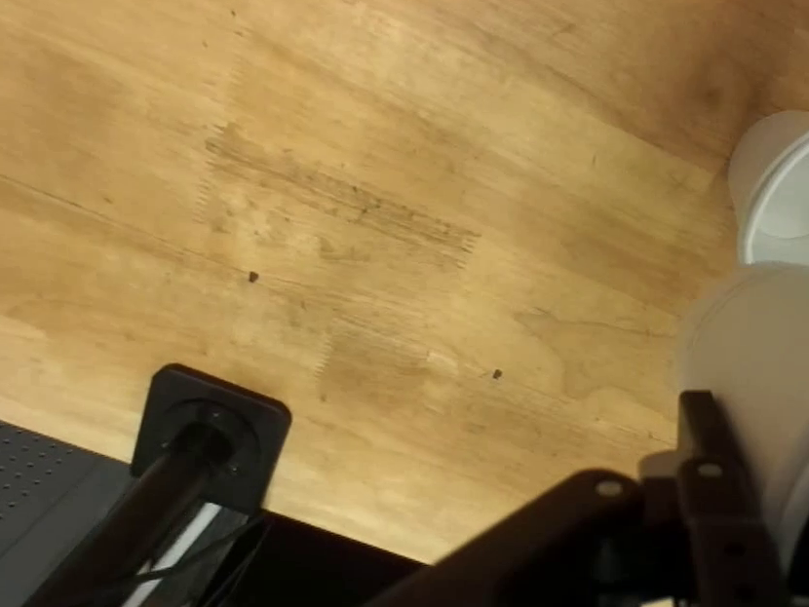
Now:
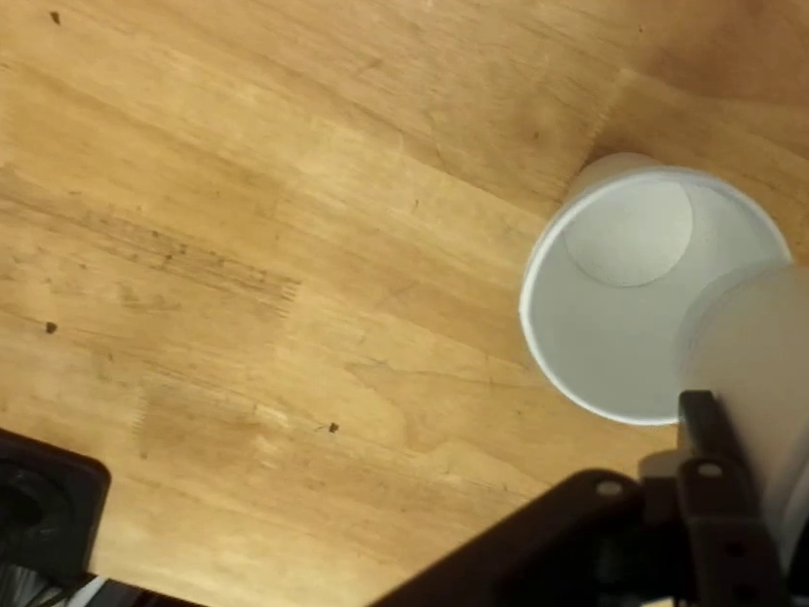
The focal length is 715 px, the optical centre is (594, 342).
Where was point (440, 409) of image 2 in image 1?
[597, 358]
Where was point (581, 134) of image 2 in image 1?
[752, 93]
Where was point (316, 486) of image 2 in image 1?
[476, 430]
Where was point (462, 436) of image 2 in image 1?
[615, 384]
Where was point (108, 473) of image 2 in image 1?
[290, 414]
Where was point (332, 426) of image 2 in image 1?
[496, 372]
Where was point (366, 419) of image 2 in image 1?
[528, 366]
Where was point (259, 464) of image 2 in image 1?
[426, 408]
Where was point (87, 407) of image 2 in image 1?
[277, 352]
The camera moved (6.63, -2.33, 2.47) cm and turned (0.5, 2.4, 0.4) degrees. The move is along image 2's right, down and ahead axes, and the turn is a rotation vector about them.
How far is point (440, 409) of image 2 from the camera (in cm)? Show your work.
Match in image 1: (597, 358)
Lens distortion: small
With the camera's turn undone = (597, 358) rotated by (-0.5, -2.4, -0.4) degrees = (567, 364)
Parallax in x = 567 - 440 = 127 px
Pixels from centre = 567 - 594 = -27 px
Depth = (focal length * move right - pixels from centre * move ahead) / parallax = (715 * 6.63 - (-27) * 2.47) / 127 = (4740.45 - (-66.69)) / 127 = 4807.14 / 127 = 37.9 cm
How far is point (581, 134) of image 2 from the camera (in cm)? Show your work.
Match in image 1: (752, 93)
Lens distortion: small
With the camera's turn undone = (752, 93) rotated by (-0.5, -2.4, -0.4) degrees = (719, 101)
Parallax in x = 719 - 581 = 138 px
Pixels from centre = 719 - 594 = 125 px
Depth = (focal length * move right - pixels from centre * move ahead) / parallax = (715 * 6.63 - 125 * 2.47) / 138 = (4740.45 - 308.75) / 138 = 4431.7 / 138 = 32.1 cm
